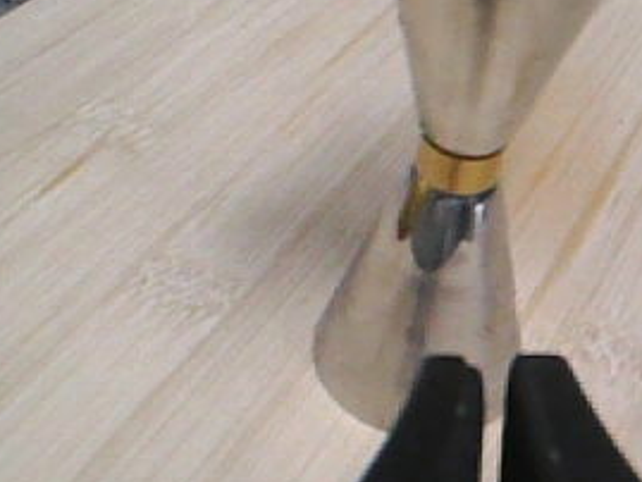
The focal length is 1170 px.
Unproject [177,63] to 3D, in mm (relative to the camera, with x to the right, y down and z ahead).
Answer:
(-35, -44, 293)

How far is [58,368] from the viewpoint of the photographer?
0.226 meters

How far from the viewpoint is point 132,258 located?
0.247 m

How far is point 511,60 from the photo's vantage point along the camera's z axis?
0.553ft

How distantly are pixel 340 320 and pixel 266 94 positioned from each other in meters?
0.083

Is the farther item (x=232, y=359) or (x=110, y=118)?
(x=110, y=118)

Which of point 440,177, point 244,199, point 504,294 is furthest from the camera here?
point 244,199

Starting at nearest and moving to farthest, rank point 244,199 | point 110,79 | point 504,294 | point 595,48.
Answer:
point 504,294, point 244,199, point 110,79, point 595,48

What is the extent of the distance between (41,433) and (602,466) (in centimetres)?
14.2

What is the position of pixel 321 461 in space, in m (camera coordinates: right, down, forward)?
(0.001, 0.038, 0.215)

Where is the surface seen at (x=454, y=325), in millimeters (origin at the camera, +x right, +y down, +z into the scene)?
(24, 15, 211)

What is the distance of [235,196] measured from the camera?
0.262 meters

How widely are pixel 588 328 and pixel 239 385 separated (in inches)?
2.82

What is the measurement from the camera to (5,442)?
21.4cm

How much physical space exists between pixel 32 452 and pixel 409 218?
2.90 inches

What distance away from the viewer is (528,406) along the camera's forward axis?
0.102 m

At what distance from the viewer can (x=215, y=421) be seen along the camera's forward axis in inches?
8.65

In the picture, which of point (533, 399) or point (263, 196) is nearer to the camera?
point (533, 399)

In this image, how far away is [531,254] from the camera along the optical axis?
0.841 ft

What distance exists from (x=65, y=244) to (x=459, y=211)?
3.51 inches

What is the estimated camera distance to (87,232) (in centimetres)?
25.1

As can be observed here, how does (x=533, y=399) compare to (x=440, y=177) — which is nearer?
(x=533, y=399)

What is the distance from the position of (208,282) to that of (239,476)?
4.6 centimetres
